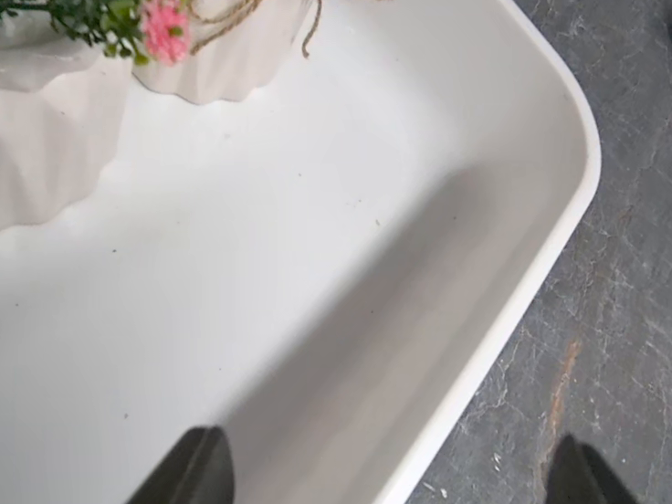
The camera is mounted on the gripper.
Point column 484, row 59 or the box located at column 551, row 230: which one is farther away from the camera?
(1) the box located at column 551, row 230
(2) point column 484, row 59
Answer: (2)
What depth does the camera see point column 188, row 156 at?
(1) 49.2 centimetres
(2) 26.4 centimetres
(3) 91.7 centimetres
(4) 14.1 centimetres
Answer: (2)
Could you estimate how far point column 514, row 497 is from the camera?
(1) 27.6 centimetres
(2) 73.2 centimetres
(3) 45.0 centimetres
(4) 119.1 centimetres
Answer: (1)
Along the viewing direction, how far away is point column 649, row 499?
(1) 31.1 centimetres
(2) 17.8 centimetres
(3) 95.7 centimetres
(4) 54.6 centimetres
Answer: (1)
Distance of point column 275, row 111 from the lens?
(1) 53.6 centimetres
(2) 28.3 centimetres
Answer: (2)
Measure the straight-line distance from point column 514, row 497 to the box located at column 551, row 230.
(1) 26.6 centimetres
(2) 8.1 centimetres
(3) 17.9 centimetres
(4) 12.1 centimetres
Answer: (4)
What distance is there between point column 649, row 499 and point column 275, row 111?
(1) 26.3 centimetres
(2) 16.0 centimetres
Answer: (1)
Using depth, how far is point column 545, row 125 from point column 188, row 156?
(1) 27.2 centimetres
(2) 15.6 centimetres
(3) 82.8 centimetres
(4) 47.5 centimetres
Answer: (2)
